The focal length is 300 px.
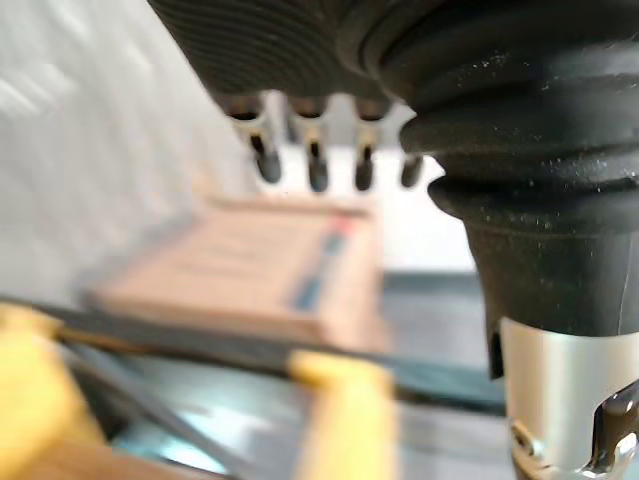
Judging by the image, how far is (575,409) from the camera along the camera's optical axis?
70 mm

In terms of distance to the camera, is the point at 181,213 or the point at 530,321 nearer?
the point at 530,321

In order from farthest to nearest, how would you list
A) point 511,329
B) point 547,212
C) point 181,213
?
point 181,213
point 511,329
point 547,212

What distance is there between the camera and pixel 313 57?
78 mm

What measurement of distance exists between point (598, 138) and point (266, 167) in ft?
0.479

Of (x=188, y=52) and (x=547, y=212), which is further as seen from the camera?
(x=188, y=52)

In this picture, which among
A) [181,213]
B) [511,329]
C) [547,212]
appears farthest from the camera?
[181,213]

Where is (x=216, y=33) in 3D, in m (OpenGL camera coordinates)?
(-0.027, 0.052, -0.074)

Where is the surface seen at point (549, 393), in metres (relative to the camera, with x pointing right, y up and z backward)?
(0.052, -0.034, -0.071)

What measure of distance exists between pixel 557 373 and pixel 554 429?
0.063 feet

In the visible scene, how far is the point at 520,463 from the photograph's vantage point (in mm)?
88

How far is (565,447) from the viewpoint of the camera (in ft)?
0.249

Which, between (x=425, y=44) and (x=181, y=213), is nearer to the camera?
(x=425, y=44)

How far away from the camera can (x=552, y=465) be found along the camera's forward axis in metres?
0.080

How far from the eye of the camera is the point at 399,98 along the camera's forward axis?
0.069m

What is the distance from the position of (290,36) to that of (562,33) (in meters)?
0.055

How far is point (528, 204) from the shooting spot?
54 mm

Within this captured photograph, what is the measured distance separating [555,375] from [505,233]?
0.036 metres

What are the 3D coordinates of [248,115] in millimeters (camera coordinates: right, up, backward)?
(-30, 50, -114)

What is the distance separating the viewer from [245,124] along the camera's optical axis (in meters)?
0.123

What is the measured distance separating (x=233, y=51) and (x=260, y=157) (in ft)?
0.260

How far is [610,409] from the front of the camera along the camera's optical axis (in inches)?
2.68

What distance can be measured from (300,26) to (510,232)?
0.064 metres
